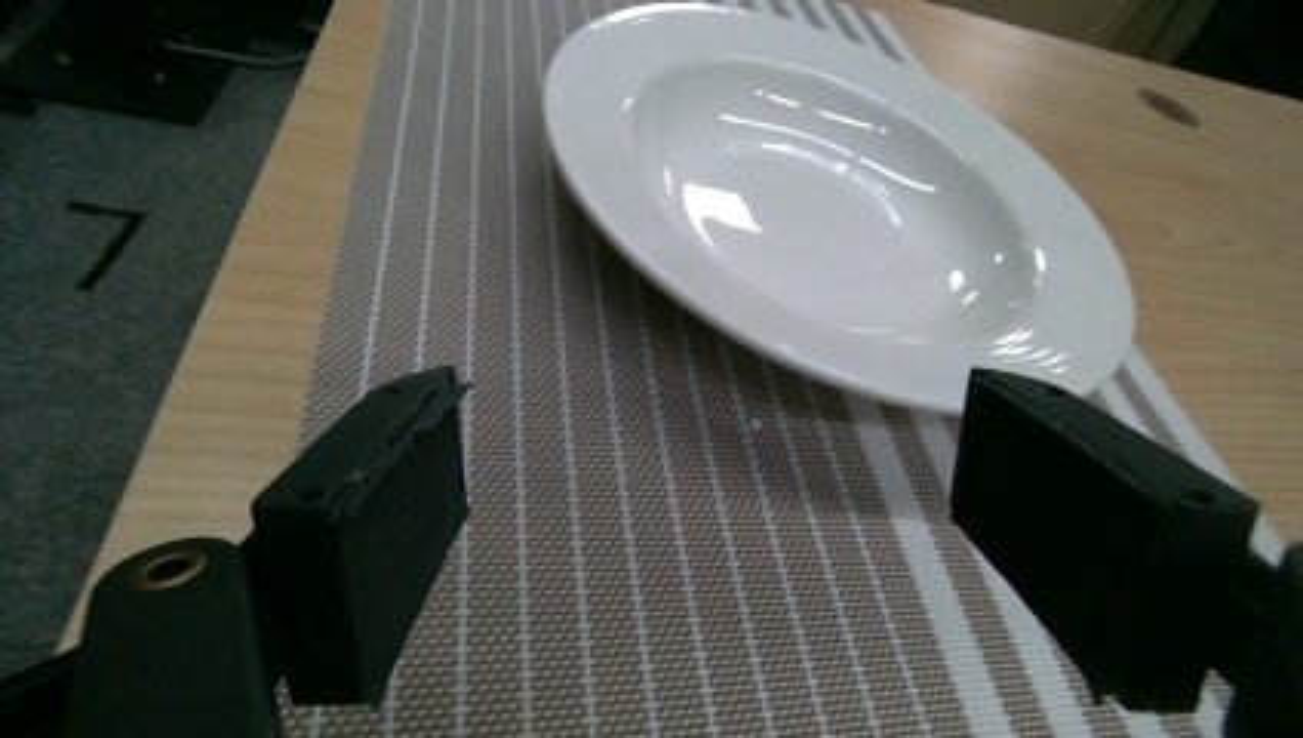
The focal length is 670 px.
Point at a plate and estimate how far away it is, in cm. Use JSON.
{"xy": [822, 198], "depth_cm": 27.5}
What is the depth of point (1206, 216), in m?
0.38
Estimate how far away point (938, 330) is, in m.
0.23
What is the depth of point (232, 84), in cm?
115.6
